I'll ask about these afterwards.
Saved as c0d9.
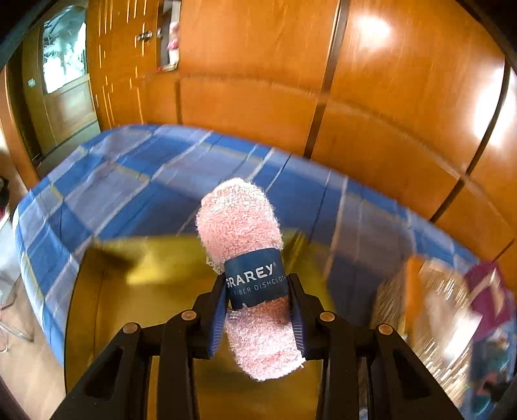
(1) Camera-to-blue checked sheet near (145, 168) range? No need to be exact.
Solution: From the lens, the blue checked sheet near (145, 168) is about 36 cm away.
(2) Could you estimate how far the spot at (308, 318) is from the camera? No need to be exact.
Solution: The distance from the camera to the spot at (308, 318) comes out to 8 cm.
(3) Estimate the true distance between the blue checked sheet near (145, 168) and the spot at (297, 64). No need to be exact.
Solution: The vector from the blue checked sheet near (145, 168) to the spot at (297, 64) has a length of 38 cm.
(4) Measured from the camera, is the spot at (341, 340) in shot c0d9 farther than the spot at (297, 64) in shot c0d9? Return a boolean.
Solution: false
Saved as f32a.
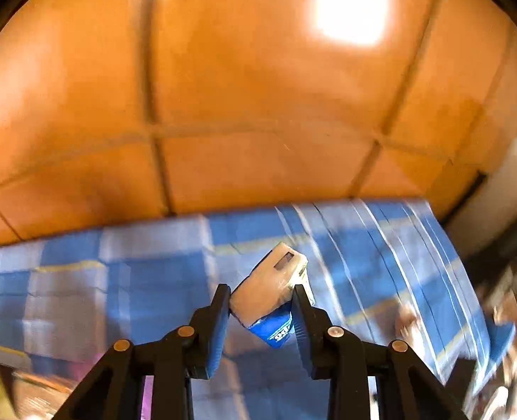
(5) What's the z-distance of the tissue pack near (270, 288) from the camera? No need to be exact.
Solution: The distance from the camera to the tissue pack near (270, 288) is 11 cm.
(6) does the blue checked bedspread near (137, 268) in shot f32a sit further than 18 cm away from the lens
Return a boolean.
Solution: true
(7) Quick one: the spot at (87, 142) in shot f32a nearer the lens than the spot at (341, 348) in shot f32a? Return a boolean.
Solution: false
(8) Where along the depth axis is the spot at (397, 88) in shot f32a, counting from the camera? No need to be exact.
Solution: Seen from the camera, the spot at (397, 88) in shot f32a lies at a depth of 26 cm.
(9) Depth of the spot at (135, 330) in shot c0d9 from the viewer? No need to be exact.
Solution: As far as I can tell, the spot at (135, 330) in shot c0d9 is 6 cm from the camera.
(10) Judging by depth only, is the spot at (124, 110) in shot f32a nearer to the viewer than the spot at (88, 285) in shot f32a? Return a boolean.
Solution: true
